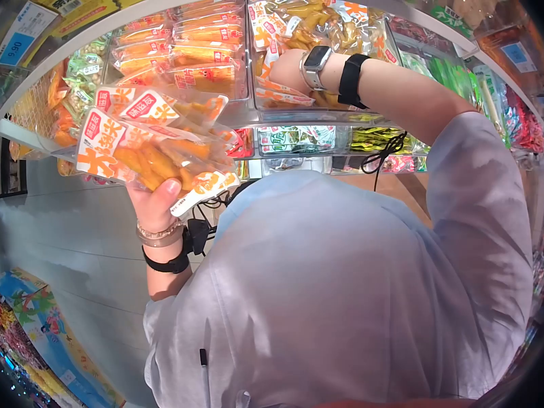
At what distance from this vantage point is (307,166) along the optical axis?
0.938m

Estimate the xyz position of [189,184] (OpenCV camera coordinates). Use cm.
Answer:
(-7.3, -1.7, 17.6)

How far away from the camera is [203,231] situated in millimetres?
299

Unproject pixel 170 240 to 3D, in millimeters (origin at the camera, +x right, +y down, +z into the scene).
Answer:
(-127, 47, 239)

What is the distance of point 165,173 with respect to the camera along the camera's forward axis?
15.8 centimetres

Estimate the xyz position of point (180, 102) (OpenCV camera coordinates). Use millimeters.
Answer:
(-82, -91, 159)

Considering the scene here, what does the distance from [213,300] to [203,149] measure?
14.8 cm

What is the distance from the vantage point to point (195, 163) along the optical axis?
171mm

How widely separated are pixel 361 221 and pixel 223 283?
0.485 feet

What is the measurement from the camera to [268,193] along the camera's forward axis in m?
0.334

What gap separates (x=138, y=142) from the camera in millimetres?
131

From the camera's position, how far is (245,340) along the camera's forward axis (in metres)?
0.157

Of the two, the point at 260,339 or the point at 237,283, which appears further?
the point at 237,283

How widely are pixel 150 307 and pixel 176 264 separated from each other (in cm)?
9.8

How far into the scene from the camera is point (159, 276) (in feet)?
0.905

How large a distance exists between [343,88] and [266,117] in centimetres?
18.8

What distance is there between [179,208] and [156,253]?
0.092 meters

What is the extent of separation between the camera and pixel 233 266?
20.0cm

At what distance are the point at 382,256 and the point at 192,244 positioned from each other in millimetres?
259
